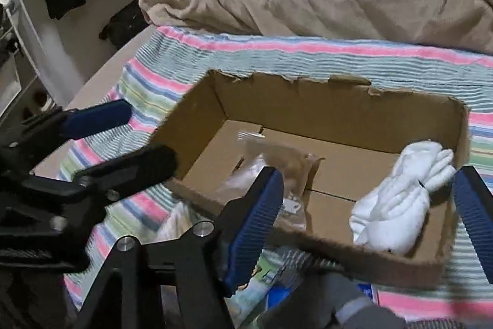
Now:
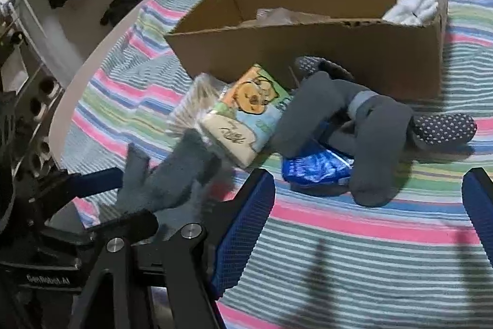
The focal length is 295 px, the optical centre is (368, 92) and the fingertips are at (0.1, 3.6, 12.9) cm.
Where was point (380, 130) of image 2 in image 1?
out of view
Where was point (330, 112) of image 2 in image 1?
[318, 317]
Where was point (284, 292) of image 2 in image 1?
out of view
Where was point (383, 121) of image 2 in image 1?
out of view
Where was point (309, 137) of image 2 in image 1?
out of view
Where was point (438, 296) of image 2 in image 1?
out of view
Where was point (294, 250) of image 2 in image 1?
out of view
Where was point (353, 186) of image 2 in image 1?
out of view
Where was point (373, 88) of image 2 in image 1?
[366, 279]
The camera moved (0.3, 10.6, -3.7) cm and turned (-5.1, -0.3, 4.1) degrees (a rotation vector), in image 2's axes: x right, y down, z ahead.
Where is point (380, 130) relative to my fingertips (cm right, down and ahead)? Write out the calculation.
In image 1: out of view, so can't triangulate
Estimated depth ≈ 16.3 cm
Right of the camera = (x − centre x) × depth ÷ focal length = (380 − 368) × 16.3 ÷ 295 = 0.7 cm
Down from the camera = (y − centre y) × depth ÷ focal length = (130 − 92) × 16.3 ÷ 295 = 2.1 cm
From the fingertips = (right, down, depth) − fingertips = (0.7, 2.1, 16.3) − (0.1, 3.6, 12.9) = (0.6, -1.5, 3.4) cm
Would the fingertips close on that exact spot? no
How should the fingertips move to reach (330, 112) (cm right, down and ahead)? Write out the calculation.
In image 1: (318, 317)
Lens distortion: too large to triangulate
Estimated depth ≈ 16.9 cm
Right of the camera = (x − centre x) × depth ÷ focal length = (330 − 368) × 16.9 ÷ 295 = -2.2 cm
Down from the camera = (y − centre y) × depth ÷ focal length = (112 − 92) × 16.9 ÷ 295 = 1.1 cm
From the fingertips = (right, down, depth) − fingertips = (-2.2, 1.1, 16.9) − (0.1, 3.6, 12.9) = (-2.3, -2.5, 4.0) cm
Would the fingertips close on that exact spot? no
